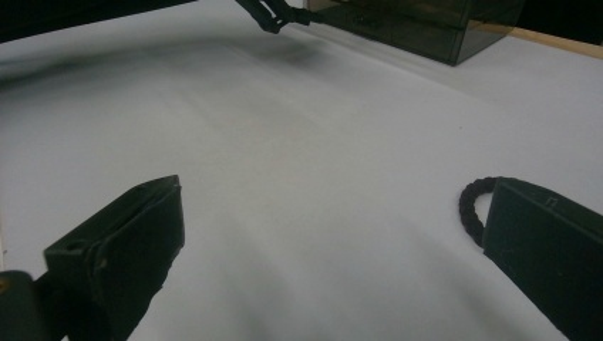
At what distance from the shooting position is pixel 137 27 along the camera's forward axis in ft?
1.464

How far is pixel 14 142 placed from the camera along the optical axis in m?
0.252

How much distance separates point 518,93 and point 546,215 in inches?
10.14

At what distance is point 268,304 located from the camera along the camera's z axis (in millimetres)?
147

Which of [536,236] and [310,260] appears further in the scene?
[310,260]

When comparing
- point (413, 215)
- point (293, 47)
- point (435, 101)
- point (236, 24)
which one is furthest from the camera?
point (236, 24)

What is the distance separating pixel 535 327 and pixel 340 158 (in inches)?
5.40

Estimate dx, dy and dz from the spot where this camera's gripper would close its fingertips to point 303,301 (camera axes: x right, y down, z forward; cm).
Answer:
(-0.8, 5.6, 3.4)

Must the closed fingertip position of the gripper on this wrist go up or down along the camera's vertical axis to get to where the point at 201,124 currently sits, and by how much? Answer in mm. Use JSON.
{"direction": "up", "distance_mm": 45}

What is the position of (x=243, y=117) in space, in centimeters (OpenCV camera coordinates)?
(-4.9, -4.5, 26.3)

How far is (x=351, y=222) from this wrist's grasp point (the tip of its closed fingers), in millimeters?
74

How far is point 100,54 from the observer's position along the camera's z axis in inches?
14.90

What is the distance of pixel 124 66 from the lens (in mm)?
352

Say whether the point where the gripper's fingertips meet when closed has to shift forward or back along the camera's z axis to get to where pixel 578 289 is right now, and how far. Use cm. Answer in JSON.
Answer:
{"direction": "back", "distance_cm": 4.8}

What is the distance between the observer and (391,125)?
246 mm

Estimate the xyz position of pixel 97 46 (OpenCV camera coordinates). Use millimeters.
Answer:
(-265, -162, 400)

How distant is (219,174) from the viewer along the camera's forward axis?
214mm

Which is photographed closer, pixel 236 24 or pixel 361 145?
pixel 361 145

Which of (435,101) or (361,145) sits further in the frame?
(435,101)

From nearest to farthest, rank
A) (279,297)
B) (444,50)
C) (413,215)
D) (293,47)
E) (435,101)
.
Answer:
1. (279,297)
2. (413,215)
3. (435,101)
4. (444,50)
5. (293,47)

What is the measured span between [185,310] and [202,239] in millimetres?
40

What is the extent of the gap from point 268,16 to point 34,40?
358 mm

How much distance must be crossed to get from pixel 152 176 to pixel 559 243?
21.7cm

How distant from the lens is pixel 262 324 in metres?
0.140

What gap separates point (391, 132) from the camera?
0.784 feet

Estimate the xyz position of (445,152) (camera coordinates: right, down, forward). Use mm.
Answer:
(103, -12, 220)

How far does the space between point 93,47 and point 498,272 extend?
0.489 m
